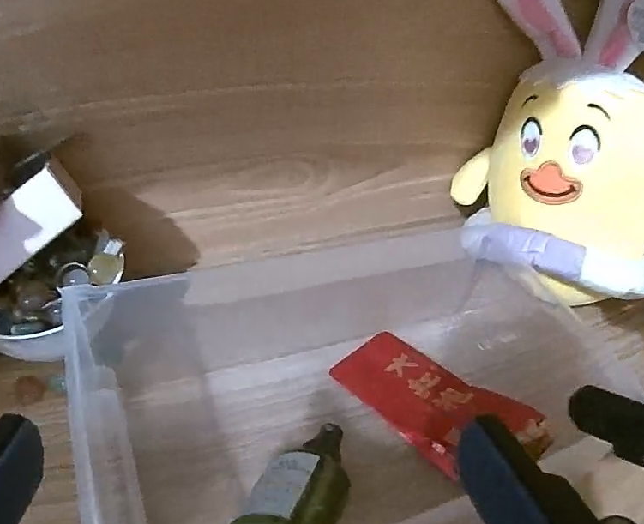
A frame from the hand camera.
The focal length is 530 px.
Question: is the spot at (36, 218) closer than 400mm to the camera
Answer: yes

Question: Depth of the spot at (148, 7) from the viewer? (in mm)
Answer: 271mm

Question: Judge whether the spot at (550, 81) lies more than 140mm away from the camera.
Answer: yes

